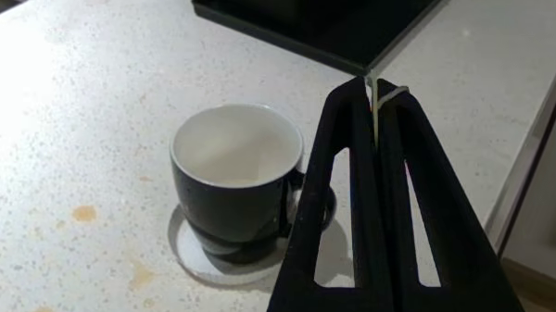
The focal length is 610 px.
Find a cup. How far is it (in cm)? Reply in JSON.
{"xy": [237, 143], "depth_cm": 42.8}
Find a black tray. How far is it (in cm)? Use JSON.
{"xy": [357, 39], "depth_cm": 70.3}
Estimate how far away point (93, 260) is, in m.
0.45
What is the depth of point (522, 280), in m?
1.43
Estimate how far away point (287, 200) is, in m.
0.42
